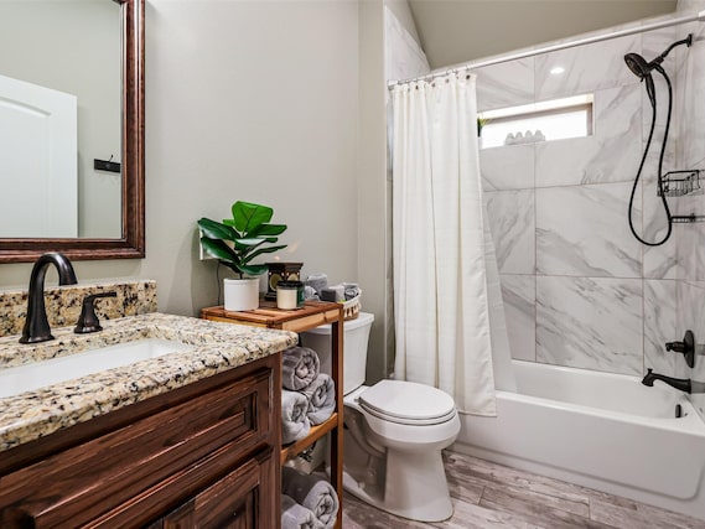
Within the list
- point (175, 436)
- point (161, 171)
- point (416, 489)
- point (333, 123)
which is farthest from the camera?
point (333, 123)

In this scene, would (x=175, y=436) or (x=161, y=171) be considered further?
(x=161, y=171)

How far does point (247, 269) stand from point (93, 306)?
1.48ft

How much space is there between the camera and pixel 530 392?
247 cm

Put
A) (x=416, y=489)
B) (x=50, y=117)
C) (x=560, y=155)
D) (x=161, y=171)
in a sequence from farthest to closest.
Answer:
(x=560, y=155) > (x=416, y=489) > (x=161, y=171) > (x=50, y=117)

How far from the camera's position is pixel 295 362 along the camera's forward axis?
130 cm

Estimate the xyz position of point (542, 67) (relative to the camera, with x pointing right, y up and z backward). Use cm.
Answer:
(125, 130, -248)

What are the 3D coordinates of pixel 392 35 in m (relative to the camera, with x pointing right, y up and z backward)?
(0.24, 1.35, -2.25)

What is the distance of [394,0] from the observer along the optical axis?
2.28 m

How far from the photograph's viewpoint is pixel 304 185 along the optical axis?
183cm

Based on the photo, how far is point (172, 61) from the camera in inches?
49.9

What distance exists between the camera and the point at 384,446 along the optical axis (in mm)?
1715

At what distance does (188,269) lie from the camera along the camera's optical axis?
4.37 feet

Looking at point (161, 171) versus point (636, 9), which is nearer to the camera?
point (161, 171)

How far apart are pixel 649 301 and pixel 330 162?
2.04 metres

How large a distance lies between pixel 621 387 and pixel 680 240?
2.96ft

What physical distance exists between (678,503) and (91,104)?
2.64 m

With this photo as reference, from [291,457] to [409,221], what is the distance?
4.44ft

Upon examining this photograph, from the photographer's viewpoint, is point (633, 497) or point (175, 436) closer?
point (175, 436)

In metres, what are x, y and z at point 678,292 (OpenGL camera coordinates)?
(1.86, -0.16, -2.12)

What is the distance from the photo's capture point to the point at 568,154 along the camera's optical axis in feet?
7.94

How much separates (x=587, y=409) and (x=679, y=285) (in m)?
0.98

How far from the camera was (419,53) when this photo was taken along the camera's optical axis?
2.65 m
